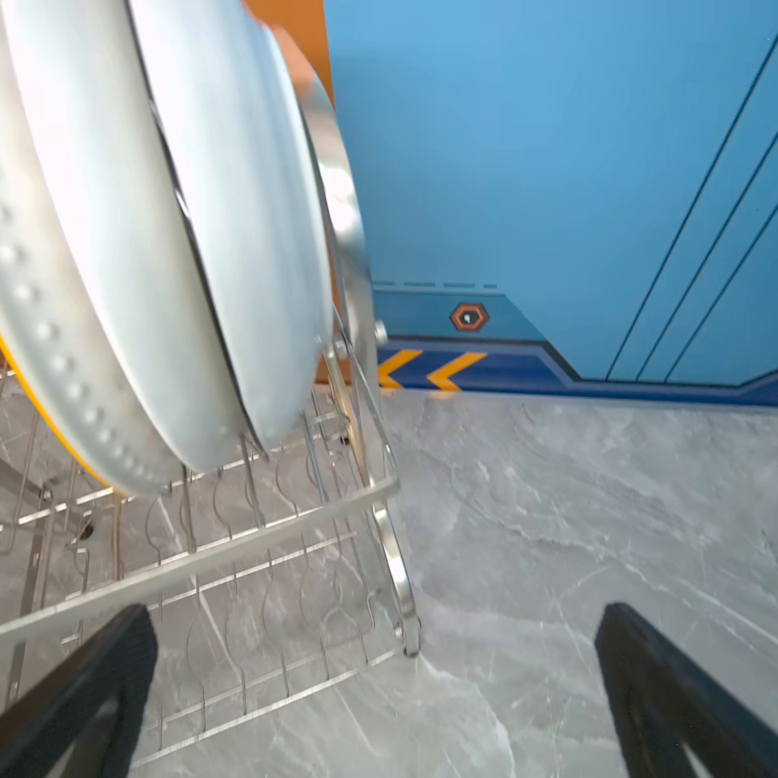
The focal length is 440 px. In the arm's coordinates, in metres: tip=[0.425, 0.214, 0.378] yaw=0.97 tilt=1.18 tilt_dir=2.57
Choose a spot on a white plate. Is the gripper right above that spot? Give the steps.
White plate: pixel (70, 39)
Going straight down, the gripper lands at: (404, 739)
Offset right in the picture: about -0.064 m
Offset up in the picture: about 0.095 m
Picture right, in the arm's axes = (cos(yaw), sin(yaw)) = (cos(0.97), sin(0.97)) = (0.565, 0.825)
Picture up, in the arm's axes = (-sin(yaw), cos(yaw)) = (-0.825, 0.565)
Move = offset right * picture right + offset up * picture up = -0.064 * (0.565, 0.825) + 0.095 * (-0.825, 0.565) = (-0.115, 0.001) m
Goal = tip + move = (0.425, 0.214) + (-0.115, 0.001) = (0.310, 0.215) m
Distance to move = sqrt((-0.115)^2 + 0.001^2) = 0.115 m
Lined up (within 0.02 m)? 0.115 >= 0.02, so no
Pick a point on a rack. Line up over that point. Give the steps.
Rack: pixel (316, 609)
Going straight down, the gripper lands at: (404, 739)
Offset right in the picture: about -0.084 m
Offset up in the picture: about 0.098 m
Picture right, in the arm's axes = (cos(yaw), sin(yaw)) = (cos(0.97), sin(0.97)) = (0.565, 0.825)
Picture up, in the arm's axes = (-sin(yaw), cos(yaw)) = (-0.825, 0.565)
Move = offset right * picture right + offset up * picture up = -0.084 * (0.565, 0.825) + 0.098 * (-0.825, 0.565) = (-0.128, -0.014) m
Goal = tip + move = (0.425, 0.214) + (-0.128, -0.014) = (0.297, 0.200) m
Distance to move = sqrt((-0.128)^2 + (-0.014)^2) = 0.129 m
Lined up before moving (within 0.02 m)? 0.129 >= 0.02, so no
